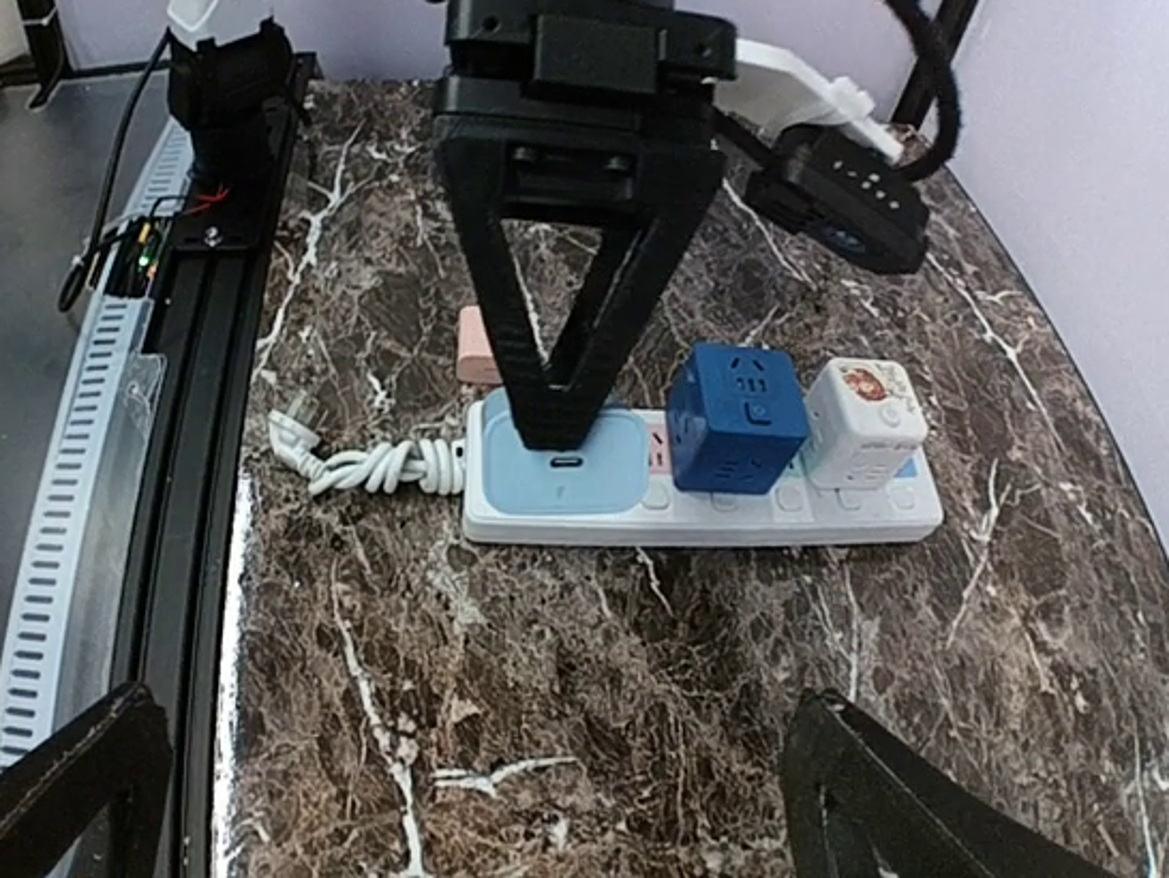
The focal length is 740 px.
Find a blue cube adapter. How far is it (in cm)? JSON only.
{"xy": [737, 418], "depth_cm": 35.2}
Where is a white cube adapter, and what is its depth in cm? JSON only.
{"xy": [866, 418], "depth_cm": 35.8}
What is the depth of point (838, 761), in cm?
7.7
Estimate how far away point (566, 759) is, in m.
0.328
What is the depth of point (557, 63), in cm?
14.4
